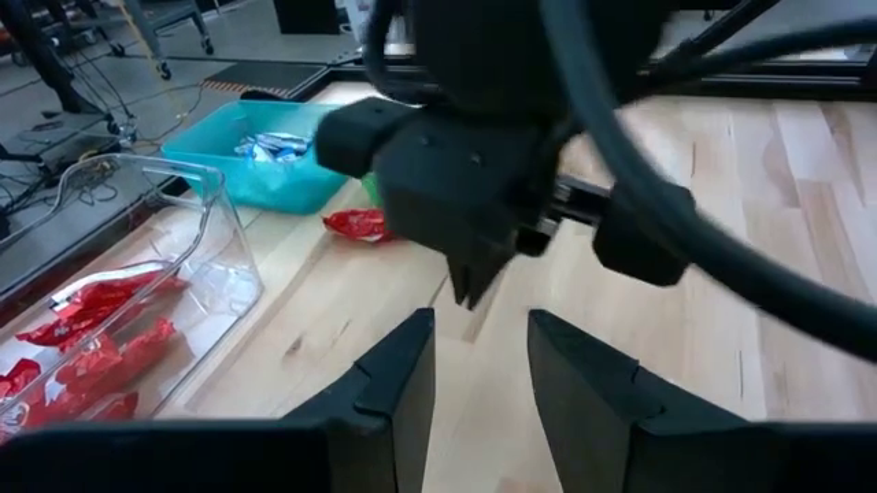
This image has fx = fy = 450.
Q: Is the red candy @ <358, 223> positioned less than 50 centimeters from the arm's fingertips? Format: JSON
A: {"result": true}
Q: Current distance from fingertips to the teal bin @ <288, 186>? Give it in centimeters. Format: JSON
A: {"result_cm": 37.4}
